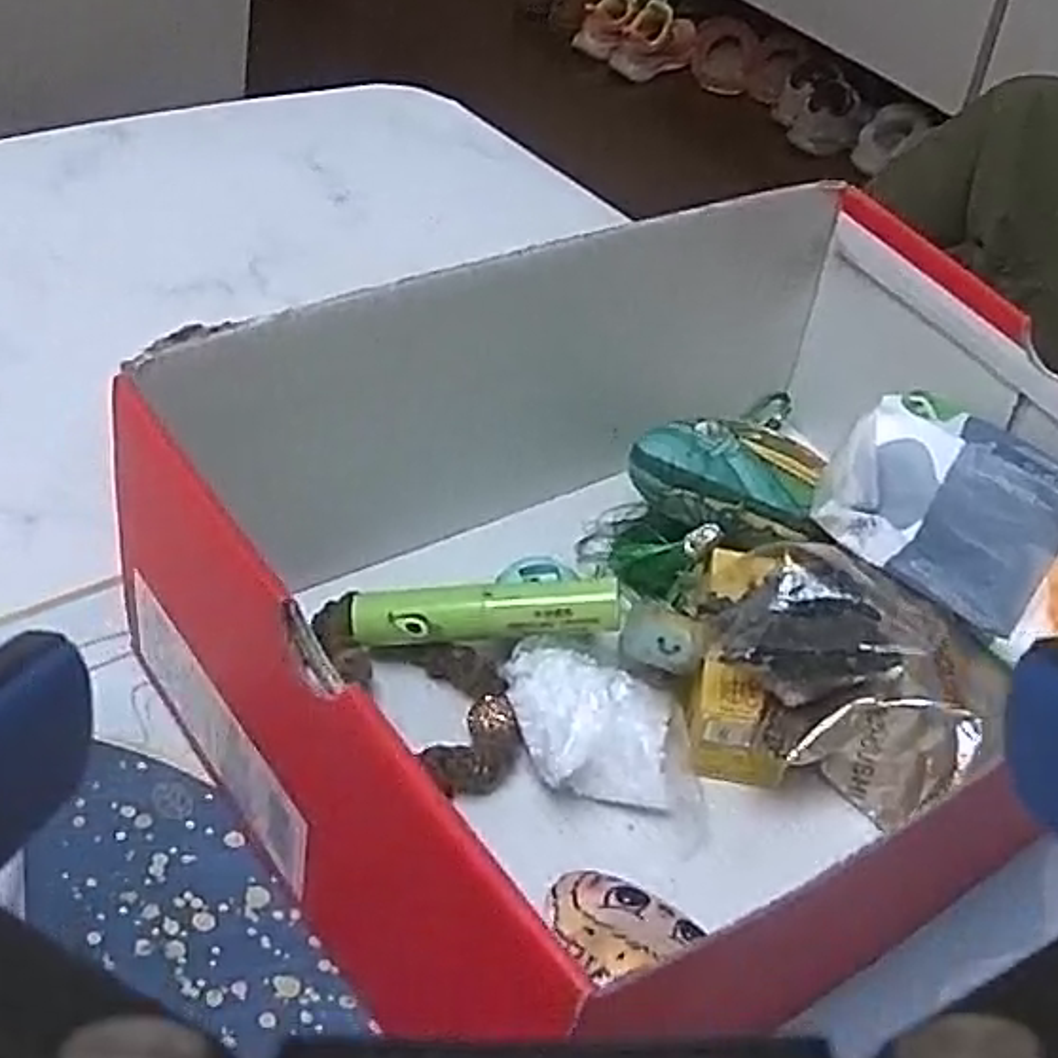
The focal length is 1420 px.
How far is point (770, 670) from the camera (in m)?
0.385
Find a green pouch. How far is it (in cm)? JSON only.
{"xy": [723, 469], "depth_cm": 46.2}
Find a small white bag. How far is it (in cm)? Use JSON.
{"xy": [600, 725], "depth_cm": 39.3}
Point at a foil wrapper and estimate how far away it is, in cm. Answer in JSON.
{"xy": [837, 658], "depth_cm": 38.3}
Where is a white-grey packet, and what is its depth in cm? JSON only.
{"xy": [988, 526], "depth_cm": 43.1}
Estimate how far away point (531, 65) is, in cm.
259.4
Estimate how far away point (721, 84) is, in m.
2.583
